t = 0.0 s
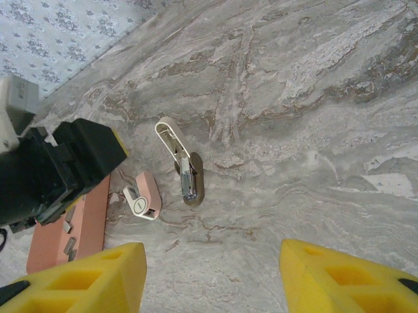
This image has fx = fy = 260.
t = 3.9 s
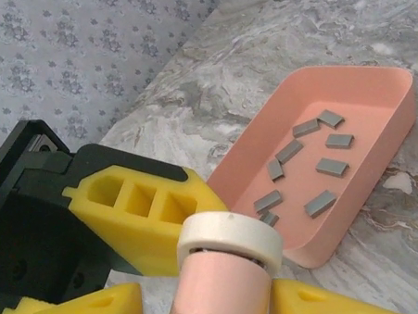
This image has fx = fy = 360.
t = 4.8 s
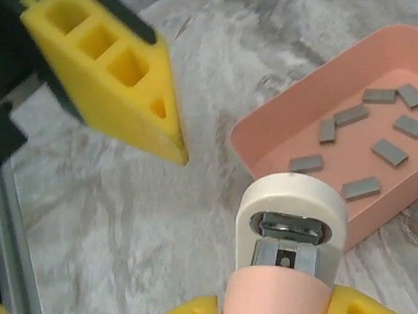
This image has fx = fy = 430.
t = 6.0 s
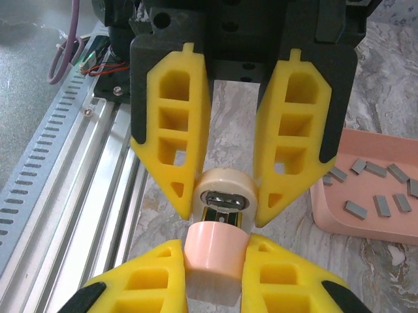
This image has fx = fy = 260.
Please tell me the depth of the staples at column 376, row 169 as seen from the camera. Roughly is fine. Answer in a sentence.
In camera coordinates, the staples at column 376, row 169 has a depth of 338 millimeters.
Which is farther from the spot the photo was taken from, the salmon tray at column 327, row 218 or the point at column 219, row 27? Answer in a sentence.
For the salmon tray at column 327, row 218 versus the point at column 219, row 27, the deeper object is the salmon tray at column 327, row 218.
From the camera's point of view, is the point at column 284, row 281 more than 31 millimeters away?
Yes.
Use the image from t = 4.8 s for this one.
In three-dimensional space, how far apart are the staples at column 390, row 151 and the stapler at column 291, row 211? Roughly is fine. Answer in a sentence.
Between the staples at column 390, row 151 and the stapler at column 291, row 211, the distance is 243 millimeters.
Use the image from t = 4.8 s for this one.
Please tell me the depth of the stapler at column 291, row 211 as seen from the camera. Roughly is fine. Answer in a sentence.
The range from the camera to the stapler at column 291, row 211 is 97 millimeters.
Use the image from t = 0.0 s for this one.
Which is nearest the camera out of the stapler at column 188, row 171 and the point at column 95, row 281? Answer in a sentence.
Of the stapler at column 188, row 171 and the point at column 95, row 281, the lower depth value goes to the point at column 95, row 281.
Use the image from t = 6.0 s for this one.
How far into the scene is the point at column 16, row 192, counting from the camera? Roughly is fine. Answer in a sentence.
Along the camera's viewing axis, the point at column 16, row 192 is 272 millimeters out.
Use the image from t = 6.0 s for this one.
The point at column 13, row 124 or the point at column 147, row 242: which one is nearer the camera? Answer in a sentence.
Depth-wise, of the point at column 13, row 124 and the point at column 147, row 242, the nearer is the point at column 147, row 242.
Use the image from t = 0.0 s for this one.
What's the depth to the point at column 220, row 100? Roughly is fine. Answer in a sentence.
The depth of the point at column 220, row 100 is 360 millimeters.
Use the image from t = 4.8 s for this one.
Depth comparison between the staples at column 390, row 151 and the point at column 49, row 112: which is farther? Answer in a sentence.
Of the staples at column 390, row 151 and the point at column 49, row 112, the more distant from the viewpoint is the point at column 49, row 112.
